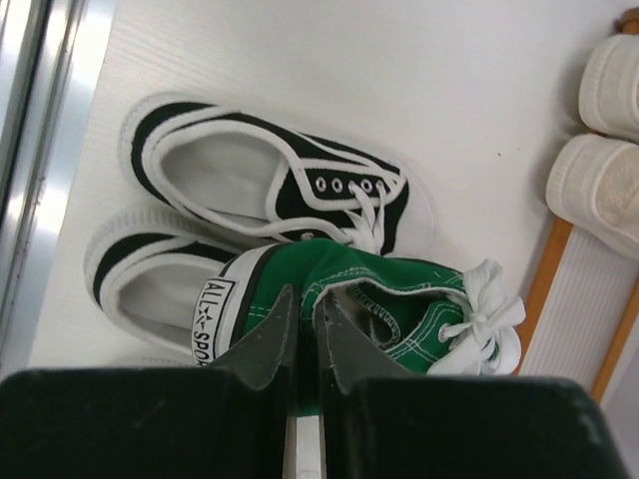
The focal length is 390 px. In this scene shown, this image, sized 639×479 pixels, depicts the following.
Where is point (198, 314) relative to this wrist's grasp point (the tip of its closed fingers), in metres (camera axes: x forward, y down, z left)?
(0.002, 0.008, 0.043)

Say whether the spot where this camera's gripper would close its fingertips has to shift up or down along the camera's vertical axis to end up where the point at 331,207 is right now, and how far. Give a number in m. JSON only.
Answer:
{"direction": "up", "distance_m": 0.043}

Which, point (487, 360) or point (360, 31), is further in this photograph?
point (360, 31)

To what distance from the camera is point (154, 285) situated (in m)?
0.26

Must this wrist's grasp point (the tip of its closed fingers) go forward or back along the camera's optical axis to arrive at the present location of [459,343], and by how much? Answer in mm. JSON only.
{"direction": "forward", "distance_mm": 32}

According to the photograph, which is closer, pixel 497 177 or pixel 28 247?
pixel 28 247

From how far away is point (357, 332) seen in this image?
9.6 centimetres

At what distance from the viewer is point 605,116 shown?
1.114 feet

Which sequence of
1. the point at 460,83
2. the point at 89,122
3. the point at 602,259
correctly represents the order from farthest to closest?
the point at 602,259, the point at 460,83, the point at 89,122

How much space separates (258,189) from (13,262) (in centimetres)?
17.5

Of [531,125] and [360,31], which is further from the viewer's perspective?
[531,125]

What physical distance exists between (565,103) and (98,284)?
43.7 cm

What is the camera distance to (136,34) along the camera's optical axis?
9.92 inches

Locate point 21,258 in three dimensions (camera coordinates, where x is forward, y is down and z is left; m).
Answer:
(0.266, 0.011, 0.205)

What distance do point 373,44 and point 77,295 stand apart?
29.4cm

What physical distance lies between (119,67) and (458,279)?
0.25m

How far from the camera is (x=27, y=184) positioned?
25.5cm

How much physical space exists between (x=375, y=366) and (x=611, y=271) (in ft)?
1.69

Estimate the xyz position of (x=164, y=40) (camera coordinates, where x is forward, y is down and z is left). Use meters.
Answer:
(0.258, -0.135, 0.103)

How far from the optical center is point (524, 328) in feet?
1.37

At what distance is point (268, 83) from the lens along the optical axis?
0.29 m

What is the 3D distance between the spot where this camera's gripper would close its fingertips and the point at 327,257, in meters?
0.02

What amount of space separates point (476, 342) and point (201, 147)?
0.662 ft

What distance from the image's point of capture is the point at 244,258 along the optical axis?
0.534 ft

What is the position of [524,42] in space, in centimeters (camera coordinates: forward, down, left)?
(35.1, -18.2, -18.6)

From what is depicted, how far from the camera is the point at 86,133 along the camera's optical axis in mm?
257

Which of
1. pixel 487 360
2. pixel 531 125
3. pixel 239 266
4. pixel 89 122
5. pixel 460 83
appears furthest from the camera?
pixel 531 125
